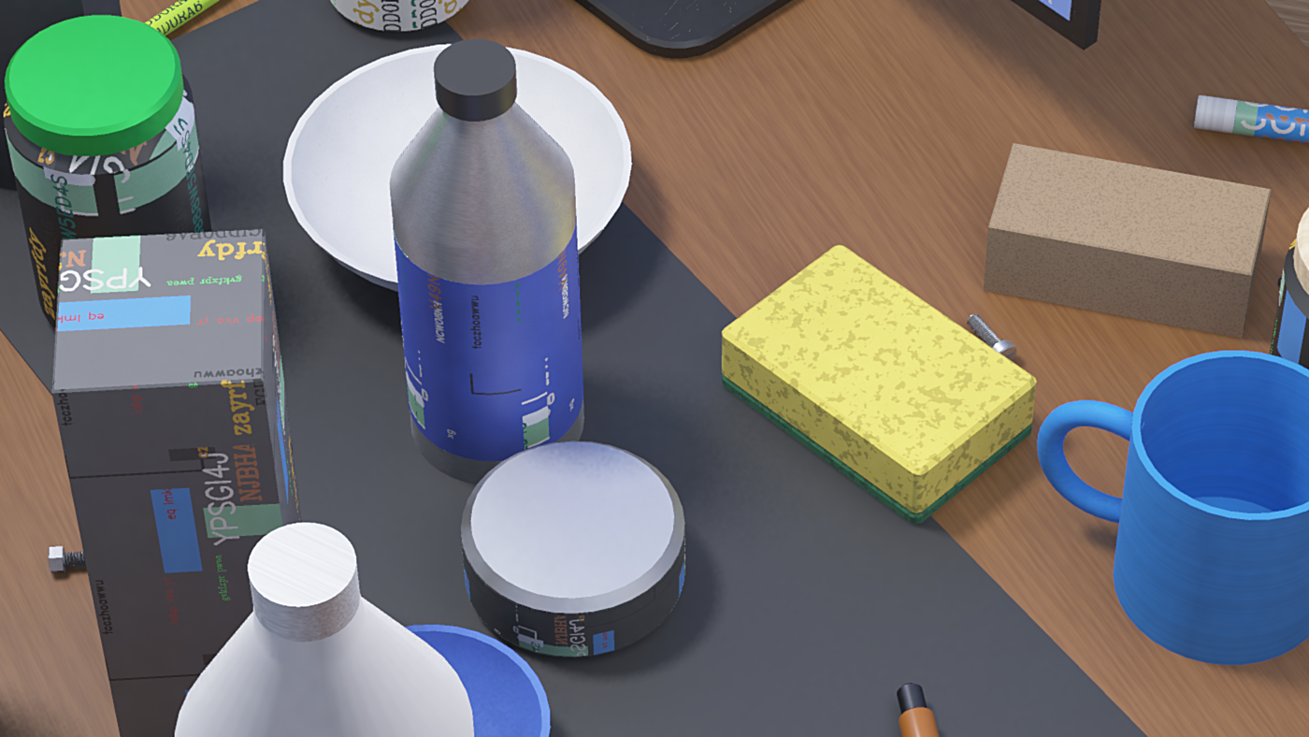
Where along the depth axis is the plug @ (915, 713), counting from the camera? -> Close to 1.4 m.
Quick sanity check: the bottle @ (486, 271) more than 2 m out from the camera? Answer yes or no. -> No.
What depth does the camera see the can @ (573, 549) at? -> Roughly 1.4 m from the viewpoint.
